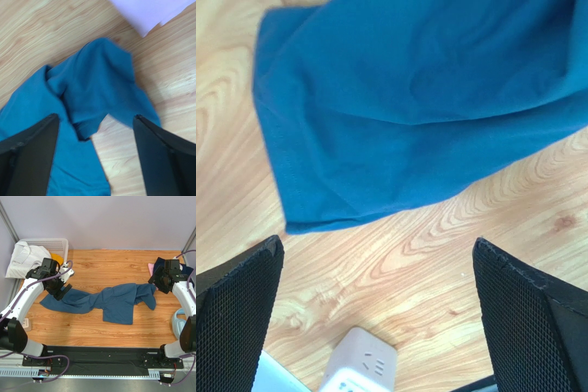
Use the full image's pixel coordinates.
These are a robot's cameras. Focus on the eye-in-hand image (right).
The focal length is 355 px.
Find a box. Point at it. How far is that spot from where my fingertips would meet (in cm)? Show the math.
Where the fingertips would meet: at (376, 244), depth ≈ 14.9 cm
Box: at (361, 367), depth ≈ 32.3 cm
Ahead = object depth - fingertip depth = 32.3 - 14.9 = 17.4 cm
Right of the fingertips ≈ -1.5 cm
Down from the fingertips ≈ 13.5 cm
Total distance = sqrt(ahead^2 + right^2 + down^2) = sqrt(17.4^2 + (-1.5)^2 + 13.5^2) = 22.1 cm
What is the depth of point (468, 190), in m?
0.28
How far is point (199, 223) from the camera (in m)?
0.35
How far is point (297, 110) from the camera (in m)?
0.27
